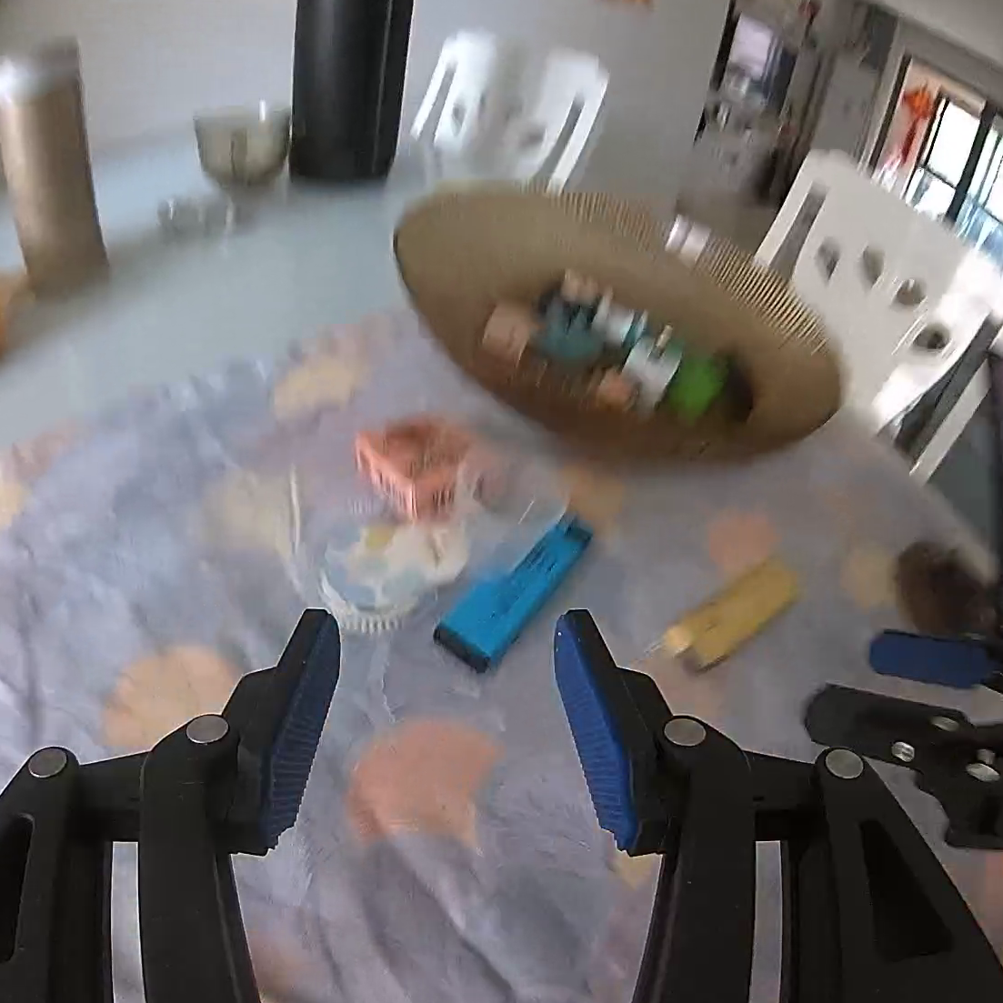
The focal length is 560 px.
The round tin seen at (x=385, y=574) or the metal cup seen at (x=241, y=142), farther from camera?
metal cup
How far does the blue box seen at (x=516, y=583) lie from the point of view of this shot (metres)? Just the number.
0.212
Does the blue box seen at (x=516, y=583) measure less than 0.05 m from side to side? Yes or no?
Yes.
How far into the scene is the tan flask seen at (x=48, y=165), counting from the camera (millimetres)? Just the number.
272
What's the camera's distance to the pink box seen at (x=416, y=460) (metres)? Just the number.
0.229
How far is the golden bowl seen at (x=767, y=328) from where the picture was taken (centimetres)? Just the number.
31.9
